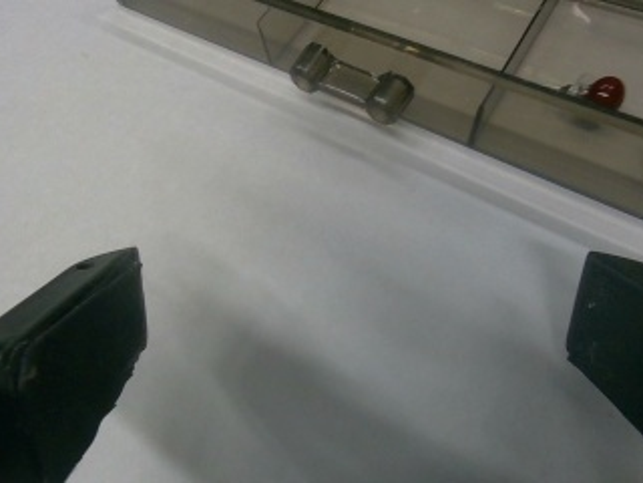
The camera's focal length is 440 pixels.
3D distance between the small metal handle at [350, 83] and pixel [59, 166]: 4.0 inches
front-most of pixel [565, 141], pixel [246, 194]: pixel [565, 141]
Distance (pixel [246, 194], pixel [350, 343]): 2.1 inches
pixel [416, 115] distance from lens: 5.0 inches
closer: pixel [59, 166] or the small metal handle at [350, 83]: the small metal handle at [350, 83]
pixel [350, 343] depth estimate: 4.4 inches
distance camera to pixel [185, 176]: 5.4 inches
